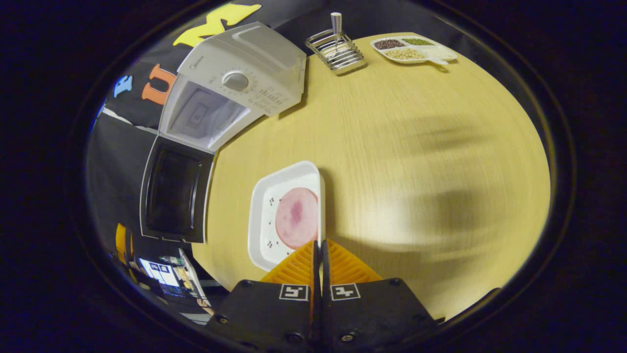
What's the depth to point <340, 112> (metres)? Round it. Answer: Depth: 0.22 metres.
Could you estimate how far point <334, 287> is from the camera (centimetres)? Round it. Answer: It's roughly 7 centimetres from the lens.
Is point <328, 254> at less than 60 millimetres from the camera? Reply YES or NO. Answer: NO
